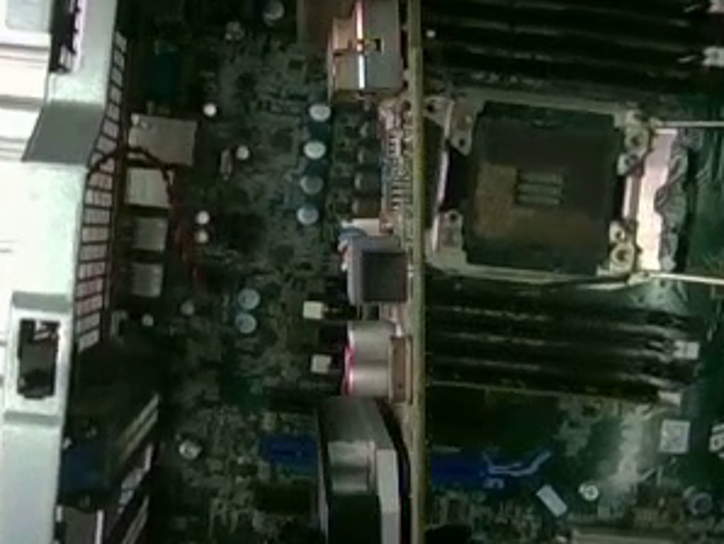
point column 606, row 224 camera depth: 391 millimeters.
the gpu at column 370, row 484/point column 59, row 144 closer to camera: The gpu at column 370, row 484.
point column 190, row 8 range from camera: 381 millimeters.
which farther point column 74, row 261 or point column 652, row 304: Point column 652, row 304.
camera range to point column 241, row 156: 375 millimeters.
